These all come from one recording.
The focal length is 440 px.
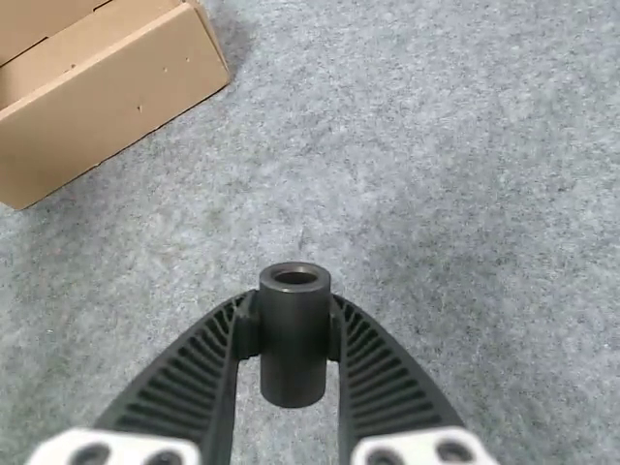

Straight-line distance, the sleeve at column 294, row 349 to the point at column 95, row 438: 6 cm.
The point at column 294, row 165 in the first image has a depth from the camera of 29 cm.
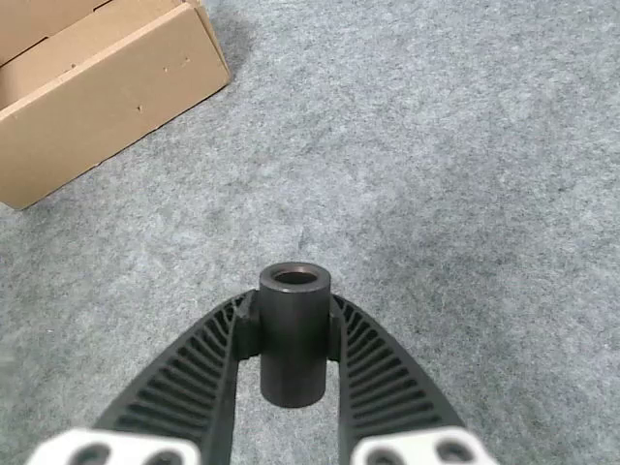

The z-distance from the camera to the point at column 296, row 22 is 35 cm.
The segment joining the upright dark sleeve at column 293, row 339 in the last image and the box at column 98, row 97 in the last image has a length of 25 cm.
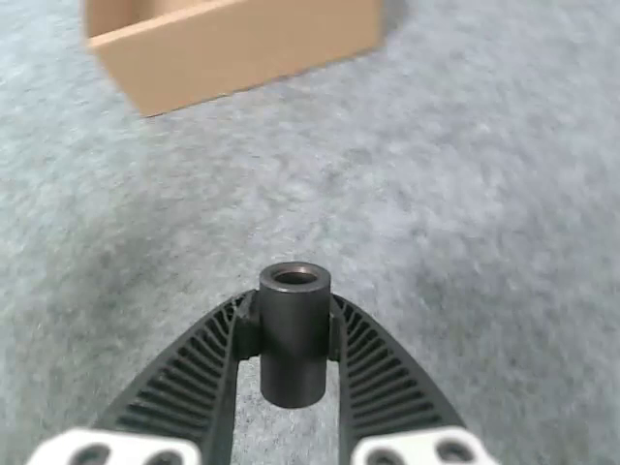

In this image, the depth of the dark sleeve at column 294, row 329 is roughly 12 cm.
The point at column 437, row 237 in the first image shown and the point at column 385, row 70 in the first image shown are 14 cm apart.
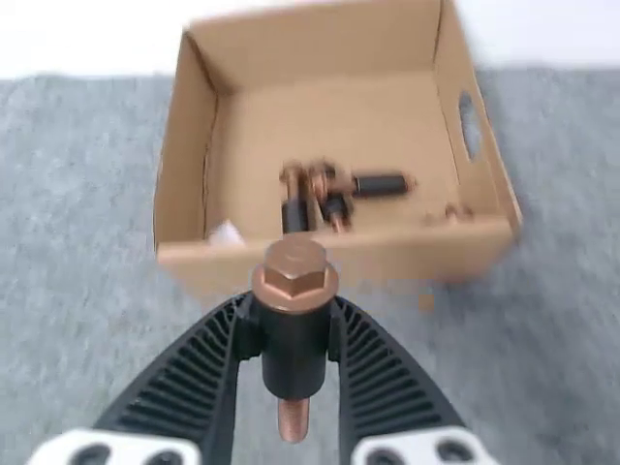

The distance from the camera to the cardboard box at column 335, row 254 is 24 cm.
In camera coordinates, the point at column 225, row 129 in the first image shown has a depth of 32 cm.
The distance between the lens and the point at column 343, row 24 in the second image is 34 cm.
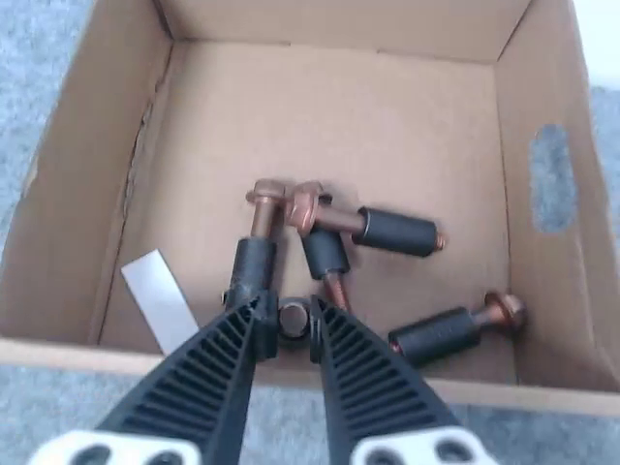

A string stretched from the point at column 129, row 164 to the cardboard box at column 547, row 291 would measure 19 cm.
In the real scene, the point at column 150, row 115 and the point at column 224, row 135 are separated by 4 cm, point to point.
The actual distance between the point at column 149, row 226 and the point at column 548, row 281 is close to 18 cm.
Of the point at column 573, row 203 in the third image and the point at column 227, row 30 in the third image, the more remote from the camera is the point at column 227, row 30 in the third image.
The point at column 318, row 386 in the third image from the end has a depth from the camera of 13 cm.
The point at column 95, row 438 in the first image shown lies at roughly 7 cm from the camera.
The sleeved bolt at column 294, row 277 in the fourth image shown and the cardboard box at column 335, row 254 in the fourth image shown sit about 13 cm from each other.
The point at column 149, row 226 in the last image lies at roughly 21 cm from the camera.
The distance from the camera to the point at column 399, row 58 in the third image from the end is 31 cm.
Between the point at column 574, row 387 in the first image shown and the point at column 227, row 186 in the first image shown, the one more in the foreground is the point at column 574, row 387 in the first image shown.
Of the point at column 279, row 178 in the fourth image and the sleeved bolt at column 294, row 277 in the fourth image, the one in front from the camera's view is the sleeved bolt at column 294, row 277 in the fourth image.
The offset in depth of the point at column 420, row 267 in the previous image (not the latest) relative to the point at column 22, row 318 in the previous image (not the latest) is -4 cm.
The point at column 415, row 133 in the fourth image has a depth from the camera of 34 cm.
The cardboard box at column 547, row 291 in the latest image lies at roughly 18 cm from the camera.
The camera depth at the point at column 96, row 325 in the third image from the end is 26 cm.
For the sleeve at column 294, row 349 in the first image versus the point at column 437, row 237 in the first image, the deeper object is the point at column 437, row 237 in the first image.
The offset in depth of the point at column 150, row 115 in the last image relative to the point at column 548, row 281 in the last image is 4 cm.
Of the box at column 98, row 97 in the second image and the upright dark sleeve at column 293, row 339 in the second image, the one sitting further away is the box.
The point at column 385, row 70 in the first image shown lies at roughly 31 cm from the camera.
